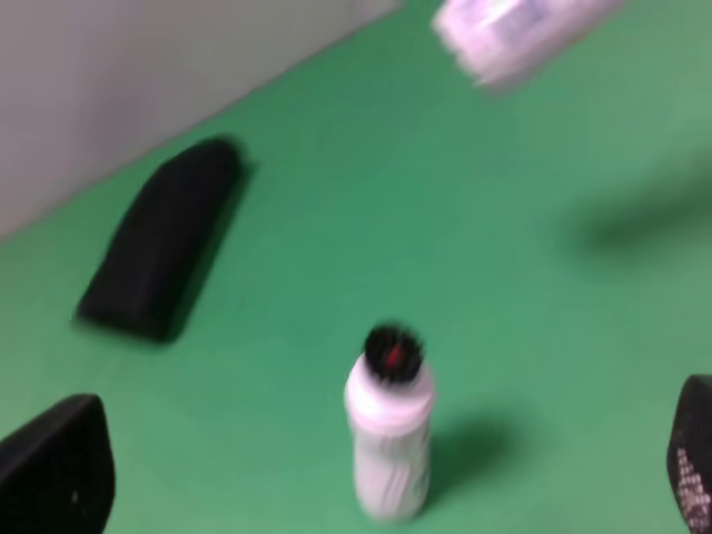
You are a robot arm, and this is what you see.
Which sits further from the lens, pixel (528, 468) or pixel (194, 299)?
Pixel (194, 299), by depth.
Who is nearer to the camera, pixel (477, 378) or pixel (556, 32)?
Closer: pixel (556, 32)
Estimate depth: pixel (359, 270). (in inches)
Roughly 19 in.
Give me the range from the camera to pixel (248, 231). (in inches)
20 in, roughly.
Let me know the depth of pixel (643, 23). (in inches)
The depth is 26 in.
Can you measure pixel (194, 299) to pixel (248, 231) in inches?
Roughly 3 in.
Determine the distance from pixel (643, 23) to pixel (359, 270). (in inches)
roughly 15 in
